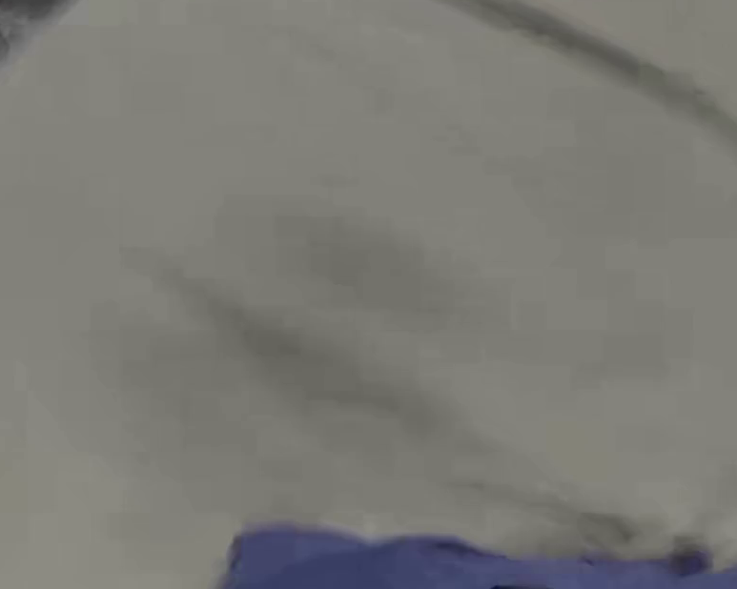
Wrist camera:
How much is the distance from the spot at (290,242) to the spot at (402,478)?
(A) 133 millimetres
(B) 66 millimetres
(A)
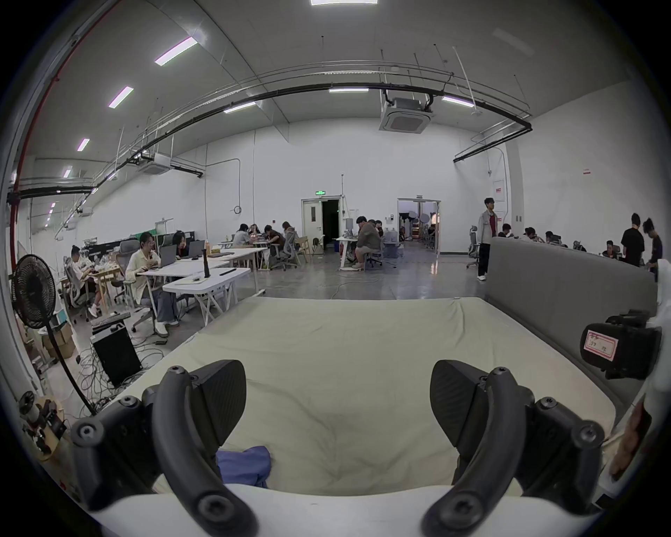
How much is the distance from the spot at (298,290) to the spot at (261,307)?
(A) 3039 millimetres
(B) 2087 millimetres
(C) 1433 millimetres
(B)
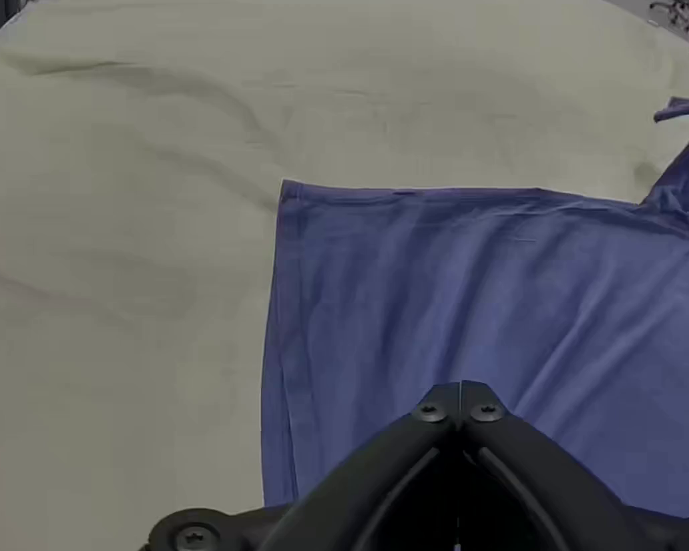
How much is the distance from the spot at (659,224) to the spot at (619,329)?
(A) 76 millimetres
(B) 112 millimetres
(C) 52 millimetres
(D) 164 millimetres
(D)
